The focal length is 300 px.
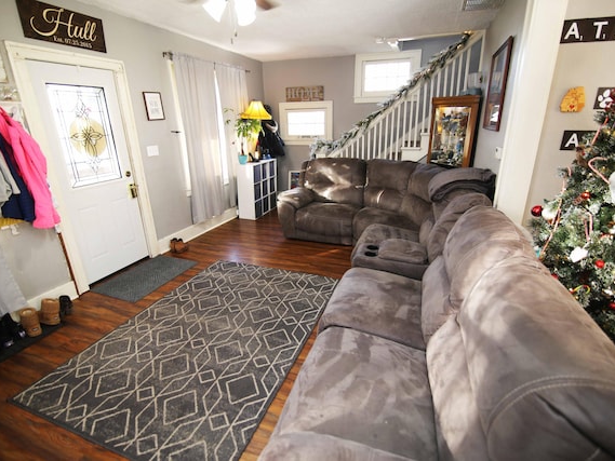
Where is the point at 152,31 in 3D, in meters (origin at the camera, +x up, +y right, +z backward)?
(2.17, -1.69, -3.33)

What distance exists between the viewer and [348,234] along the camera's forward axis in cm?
377

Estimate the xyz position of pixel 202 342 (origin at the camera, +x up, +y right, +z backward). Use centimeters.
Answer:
(-81, -76, -220)

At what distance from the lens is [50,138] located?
8.39 ft

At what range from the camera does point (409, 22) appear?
3.29 m

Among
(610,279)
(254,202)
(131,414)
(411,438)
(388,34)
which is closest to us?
(411,438)

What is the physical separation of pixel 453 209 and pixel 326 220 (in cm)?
188

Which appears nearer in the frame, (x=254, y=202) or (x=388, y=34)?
(x=388, y=34)

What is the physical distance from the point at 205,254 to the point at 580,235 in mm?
3421

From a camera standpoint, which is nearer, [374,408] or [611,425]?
[611,425]

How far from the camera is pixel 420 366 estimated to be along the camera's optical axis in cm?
135

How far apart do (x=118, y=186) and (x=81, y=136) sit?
1.80 feet

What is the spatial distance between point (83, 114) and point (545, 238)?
3698 millimetres

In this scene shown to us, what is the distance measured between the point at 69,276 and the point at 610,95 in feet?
12.8

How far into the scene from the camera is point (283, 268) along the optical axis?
3.32m

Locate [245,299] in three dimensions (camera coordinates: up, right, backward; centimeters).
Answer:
(-62, -55, -273)

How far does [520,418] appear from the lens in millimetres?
641

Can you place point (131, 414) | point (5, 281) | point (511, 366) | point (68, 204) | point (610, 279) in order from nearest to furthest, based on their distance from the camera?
point (511, 366) < point (610, 279) < point (131, 414) < point (5, 281) < point (68, 204)

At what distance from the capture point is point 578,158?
4.84ft

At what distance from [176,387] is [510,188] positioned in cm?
254

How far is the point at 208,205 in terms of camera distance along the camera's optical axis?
4.36 m

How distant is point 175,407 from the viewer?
1714 millimetres

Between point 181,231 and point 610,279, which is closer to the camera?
point 610,279
